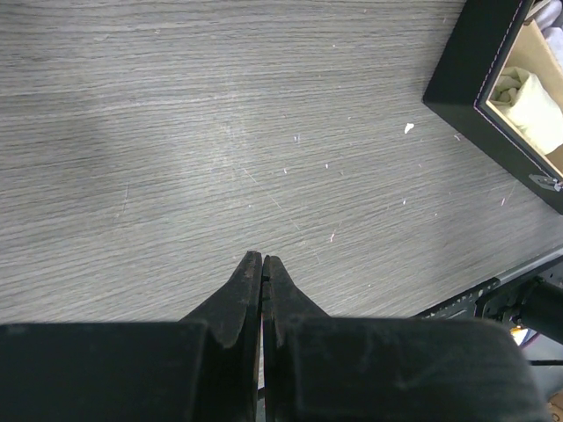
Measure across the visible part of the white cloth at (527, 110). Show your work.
Actual span ≈ 3.6 cm
Edge pixels: (513, 124), (547, 93)
Apparent span = √((547 - 513)² + (124 - 93)²) = 46 px
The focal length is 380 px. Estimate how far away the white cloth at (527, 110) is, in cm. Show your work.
Depth = focal length × actual span / apparent span = 380 × 3.6 / 46 = 29.7 cm
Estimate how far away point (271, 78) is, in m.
0.23
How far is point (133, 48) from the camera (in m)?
0.18
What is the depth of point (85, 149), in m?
0.19
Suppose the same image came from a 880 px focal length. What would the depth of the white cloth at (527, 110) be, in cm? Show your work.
Depth = focal length × actual span / apparent span = 880 × 3.6 / 46 = 68.9 cm
